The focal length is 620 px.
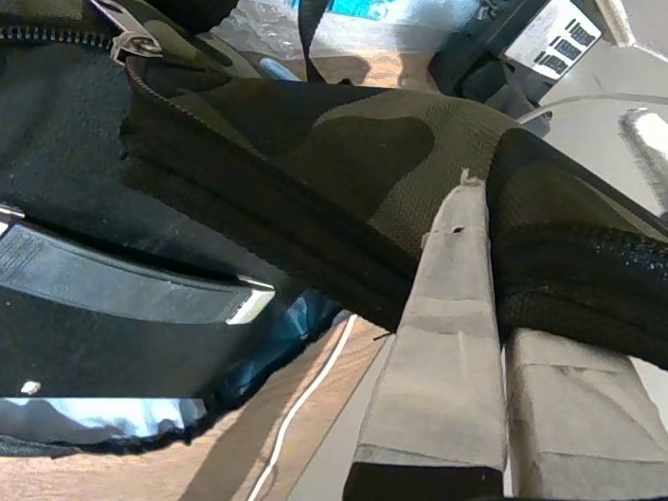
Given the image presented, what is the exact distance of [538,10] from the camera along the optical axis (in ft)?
1.771

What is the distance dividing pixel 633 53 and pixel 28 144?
0.670 m

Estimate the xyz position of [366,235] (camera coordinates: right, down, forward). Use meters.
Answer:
(0.008, -0.004, 0.148)

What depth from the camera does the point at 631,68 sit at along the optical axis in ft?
2.242

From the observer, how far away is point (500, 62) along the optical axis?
1.826ft

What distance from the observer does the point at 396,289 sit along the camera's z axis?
0.467 feet

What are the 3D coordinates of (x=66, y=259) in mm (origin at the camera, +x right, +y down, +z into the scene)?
(-111, 4, 284)

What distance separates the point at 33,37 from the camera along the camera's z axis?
22.0 cm

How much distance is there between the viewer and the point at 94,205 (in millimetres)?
279

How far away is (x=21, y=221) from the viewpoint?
26.2 centimetres

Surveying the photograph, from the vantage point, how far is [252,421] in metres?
0.772

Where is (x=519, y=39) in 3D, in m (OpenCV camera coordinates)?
(0.173, -0.198, 0.550)

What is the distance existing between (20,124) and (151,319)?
12.6 centimetres

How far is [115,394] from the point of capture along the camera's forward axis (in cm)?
35.8
